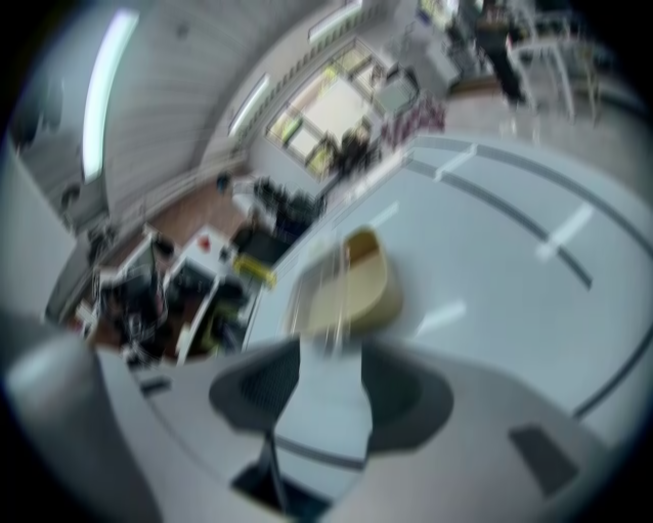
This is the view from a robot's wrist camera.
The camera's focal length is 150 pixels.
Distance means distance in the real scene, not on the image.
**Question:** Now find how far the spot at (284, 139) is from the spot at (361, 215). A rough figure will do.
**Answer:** Around 517 cm.

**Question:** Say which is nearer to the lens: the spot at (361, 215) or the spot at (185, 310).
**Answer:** The spot at (361, 215).

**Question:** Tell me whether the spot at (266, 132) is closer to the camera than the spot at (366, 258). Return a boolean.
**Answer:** False

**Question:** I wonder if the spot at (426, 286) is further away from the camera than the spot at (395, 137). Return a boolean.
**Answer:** False

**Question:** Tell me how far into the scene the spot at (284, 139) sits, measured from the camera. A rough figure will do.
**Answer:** Around 386 cm.

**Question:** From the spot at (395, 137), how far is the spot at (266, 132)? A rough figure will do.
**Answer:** Around 432 cm.

